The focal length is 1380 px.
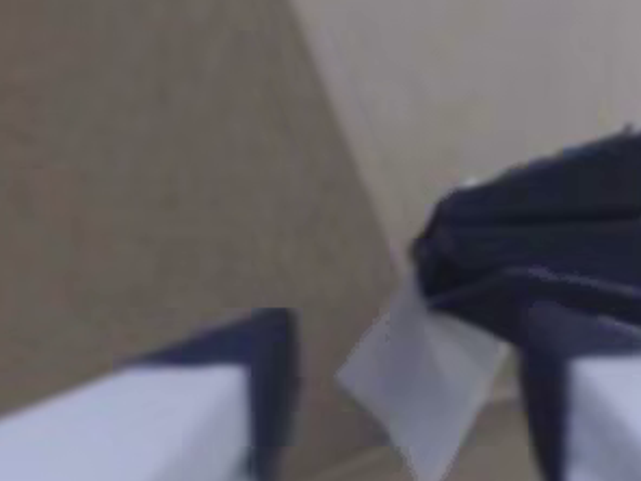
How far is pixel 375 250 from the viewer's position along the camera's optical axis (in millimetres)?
170

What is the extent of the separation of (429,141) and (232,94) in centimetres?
2.7

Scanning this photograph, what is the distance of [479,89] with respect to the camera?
8.07 inches

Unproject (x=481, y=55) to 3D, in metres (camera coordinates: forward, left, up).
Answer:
(0.212, -0.025, 0.029)

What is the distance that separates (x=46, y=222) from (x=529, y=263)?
0.088m

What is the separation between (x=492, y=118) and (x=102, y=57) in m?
0.057

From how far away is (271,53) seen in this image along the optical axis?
0.589 ft

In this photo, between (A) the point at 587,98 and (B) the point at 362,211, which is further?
(A) the point at 587,98

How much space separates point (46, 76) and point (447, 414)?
8.2 centimetres

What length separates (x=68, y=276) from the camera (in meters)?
0.202

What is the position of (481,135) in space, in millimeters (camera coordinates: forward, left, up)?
(199, -23, 15)

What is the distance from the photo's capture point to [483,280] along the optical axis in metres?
0.148

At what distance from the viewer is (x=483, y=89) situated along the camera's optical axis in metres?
0.207

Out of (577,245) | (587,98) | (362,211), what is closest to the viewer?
(577,245)

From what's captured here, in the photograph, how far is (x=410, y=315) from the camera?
0.158 m

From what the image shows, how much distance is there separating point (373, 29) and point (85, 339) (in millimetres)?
60

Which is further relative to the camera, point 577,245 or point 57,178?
point 57,178

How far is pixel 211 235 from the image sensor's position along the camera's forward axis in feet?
0.610

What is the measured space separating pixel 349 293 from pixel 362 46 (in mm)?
34

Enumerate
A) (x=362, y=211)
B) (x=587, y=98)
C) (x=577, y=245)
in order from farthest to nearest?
(x=587, y=98)
(x=362, y=211)
(x=577, y=245)

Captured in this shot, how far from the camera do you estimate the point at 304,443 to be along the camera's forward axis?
6.98 inches

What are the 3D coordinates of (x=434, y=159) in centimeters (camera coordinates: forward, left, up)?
(18.5, -1.5, 1.1)
